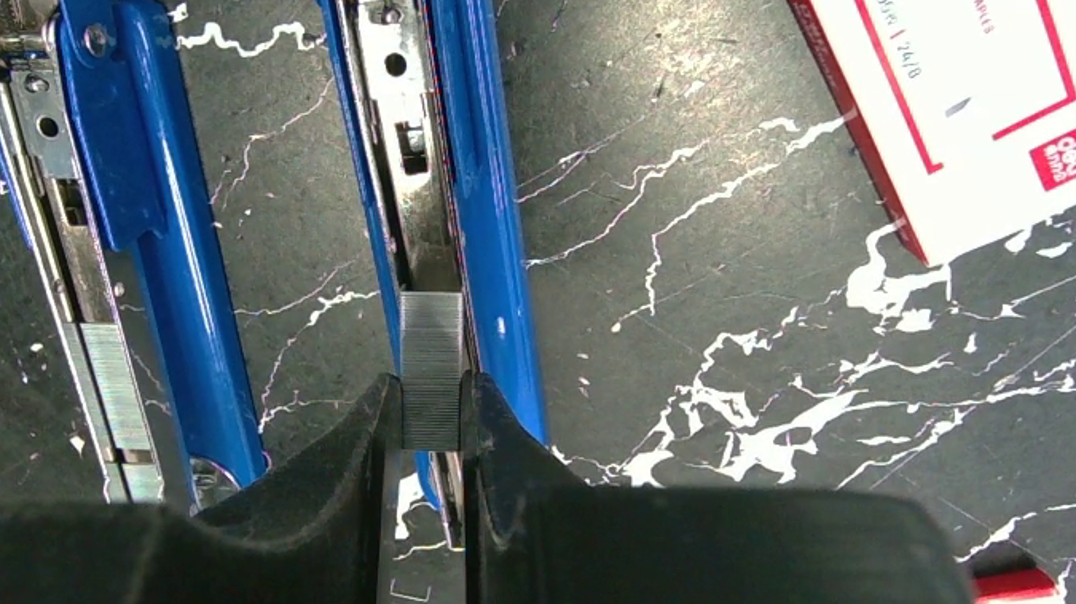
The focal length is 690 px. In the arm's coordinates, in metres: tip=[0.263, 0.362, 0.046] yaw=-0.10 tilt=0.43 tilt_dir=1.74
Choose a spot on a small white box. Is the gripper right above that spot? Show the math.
Small white box: at (938, 2)
Spot straight below the gripper: (450, 322)
Error right in the image ≈ 0.090 m
Error up in the image ≈ 0.076 m
Image right, in the arm's axes = (cos(yaw), sin(yaw)) = (cos(-0.10), sin(-0.10)) = (0.995, -0.100)
Image up, in the arm's axes = (-sin(yaw), cos(yaw)) = (0.100, 0.995)
Move = error right × image right + error up × image up = 0.090 × (0.995, -0.100) + 0.076 × (0.100, 0.995) = (0.097, 0.067) m
Target = tip + move = (0.263, 0.362) + (0.097, 0.067) = (0.360, 0.429) m
Length of the move = √(0.097² + 0.067²) = 0.118 m
Lined up (within 0.02 m)? 0.118 ≥ 0.02, so no
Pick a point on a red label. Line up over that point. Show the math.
Red label: at (1065, 158)
Spot straight below the gripper: (450, 322)
Error right in the image ≈ 0.122 m
Error up in the image ≈ 0.048 m
Image right, in the arm's axes = (cos(yaw), sin(yaw)) = (cos(-0.10), sin(-0.10)) = (0.995, -0.100)
Image up, in the arm's axes = (-sin(yaw), cos(yaw)) = (0.100, 0.995)
Move = error right × image right + error up × image up = 0.122 × (0.995, -0.100) + 0.048 × (0.100, 0.995) = (0.126, 0.036) m
Target = tip + move = (0.263, 0.362) + (0.126, 0.036) = (0.389, 0.398) m
Length of the move = √(0.126² + 0.036²) = 0.131 m
Lined up already (within 0.02 m)? 0.131 ≥ 0.02, so no
